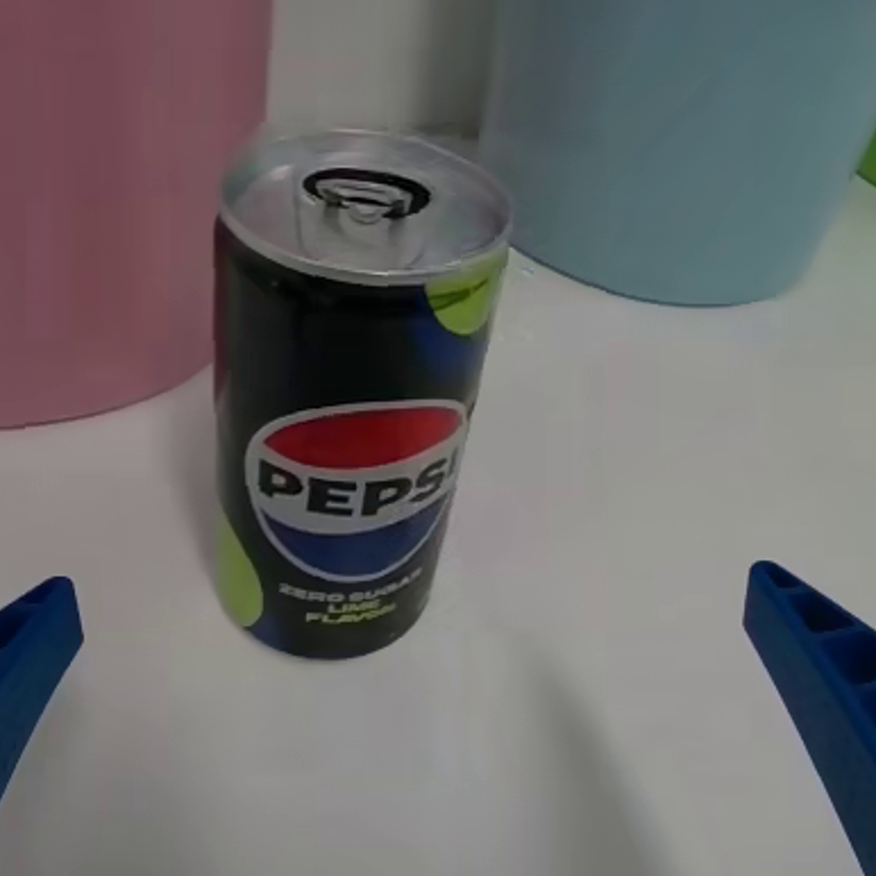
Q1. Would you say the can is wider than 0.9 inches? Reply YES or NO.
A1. YES.

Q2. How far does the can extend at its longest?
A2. 4.4 inches.

